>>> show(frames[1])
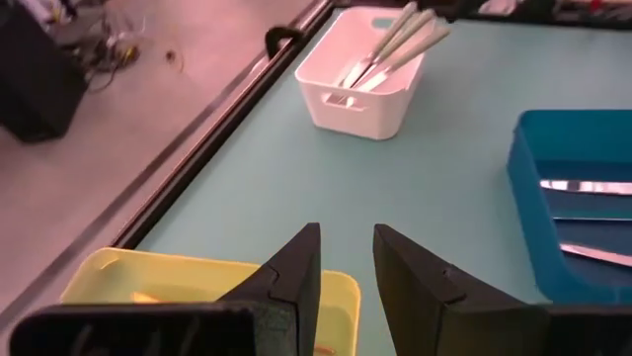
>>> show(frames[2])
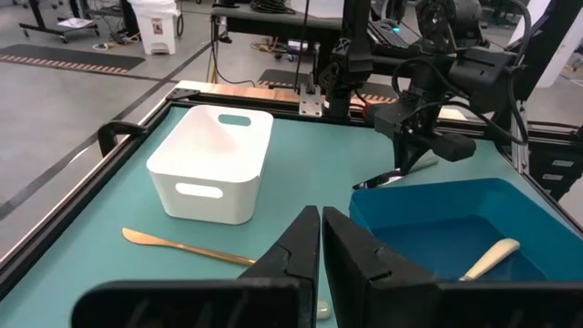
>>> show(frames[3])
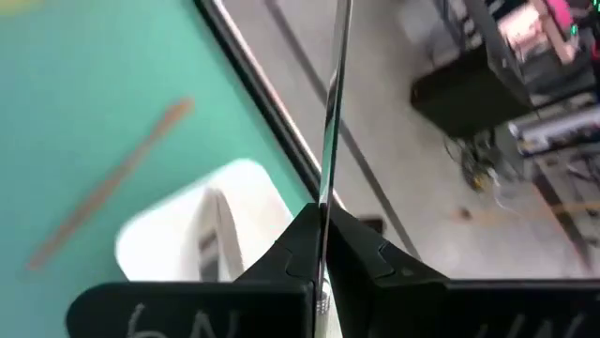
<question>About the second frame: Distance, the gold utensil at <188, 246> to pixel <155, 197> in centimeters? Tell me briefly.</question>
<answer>Somewhere around 11.1 cm.</answer>
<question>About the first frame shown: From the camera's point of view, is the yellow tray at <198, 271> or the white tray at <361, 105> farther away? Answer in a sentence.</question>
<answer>The white tray is farther.</answer>
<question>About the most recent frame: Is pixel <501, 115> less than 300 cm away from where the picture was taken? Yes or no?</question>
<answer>Yes.</answer>
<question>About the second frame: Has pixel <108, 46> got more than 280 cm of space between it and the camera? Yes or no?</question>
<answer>Yes.</answer>
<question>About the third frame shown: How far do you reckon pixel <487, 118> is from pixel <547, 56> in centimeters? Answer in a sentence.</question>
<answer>They're about 68.8 cm apart.</answer>
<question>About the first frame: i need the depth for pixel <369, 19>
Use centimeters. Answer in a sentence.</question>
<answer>It's about 49.3 cm away.</answer>
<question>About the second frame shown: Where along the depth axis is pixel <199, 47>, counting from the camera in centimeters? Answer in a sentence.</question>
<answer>Its depth is about 382.0 cm.</answer>
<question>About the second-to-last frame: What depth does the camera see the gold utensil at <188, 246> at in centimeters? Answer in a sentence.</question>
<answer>It's 36.4 cm away.</answer>
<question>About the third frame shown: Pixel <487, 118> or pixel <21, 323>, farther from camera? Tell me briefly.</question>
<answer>Probably pixel <487, 118>.</answer>
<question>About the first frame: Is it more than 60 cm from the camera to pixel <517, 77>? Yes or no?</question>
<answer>No.</answer>
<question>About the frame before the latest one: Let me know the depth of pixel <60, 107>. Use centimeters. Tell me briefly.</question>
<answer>About 233.4 cm.</answer>
